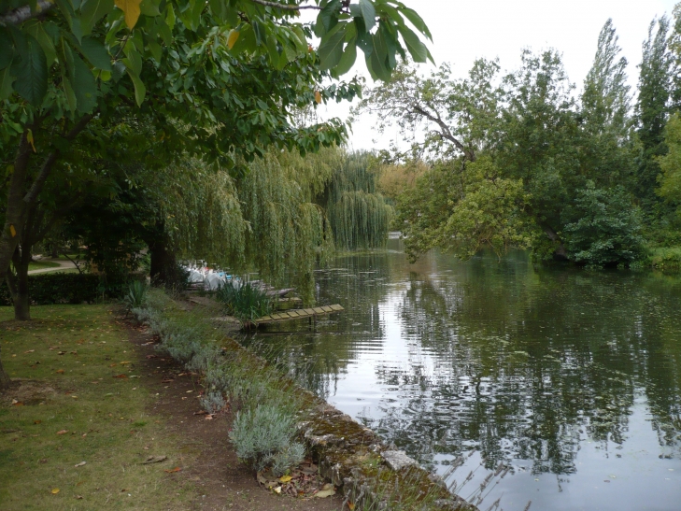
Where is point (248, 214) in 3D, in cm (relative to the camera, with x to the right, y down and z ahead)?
(-208, -92, 1211)

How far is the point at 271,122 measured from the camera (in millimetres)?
4933

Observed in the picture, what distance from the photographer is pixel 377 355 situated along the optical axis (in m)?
10.3

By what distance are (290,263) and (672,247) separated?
76.3 feet

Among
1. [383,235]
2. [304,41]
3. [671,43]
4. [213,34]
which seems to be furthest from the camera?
[671,43]

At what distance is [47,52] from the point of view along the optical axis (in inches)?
72.2

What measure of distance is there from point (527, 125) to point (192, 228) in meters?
17.7

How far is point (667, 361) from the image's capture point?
916cm

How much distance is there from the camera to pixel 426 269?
93.5 ft

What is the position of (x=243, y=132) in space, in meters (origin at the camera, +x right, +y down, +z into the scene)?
(-0.91, -1.15, 5.04)

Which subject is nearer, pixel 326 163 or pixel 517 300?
pixel 517 300

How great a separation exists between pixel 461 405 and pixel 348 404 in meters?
1.54

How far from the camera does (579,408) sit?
7089 mm

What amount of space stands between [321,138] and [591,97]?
23269 millimetres

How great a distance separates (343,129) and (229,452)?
3.62m

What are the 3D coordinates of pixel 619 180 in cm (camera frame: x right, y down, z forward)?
(1509, -404, 2917)

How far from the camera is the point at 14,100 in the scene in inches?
223

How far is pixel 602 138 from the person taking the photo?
27.1 meters

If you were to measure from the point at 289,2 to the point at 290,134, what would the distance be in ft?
4.21

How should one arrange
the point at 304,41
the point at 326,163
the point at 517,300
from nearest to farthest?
the point at 304,41 < the point at 517,300 < the point at 326,163

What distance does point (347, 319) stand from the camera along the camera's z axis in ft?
46.4

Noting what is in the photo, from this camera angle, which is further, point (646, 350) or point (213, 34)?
point (646, 350)

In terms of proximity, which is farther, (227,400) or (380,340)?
(380,340)
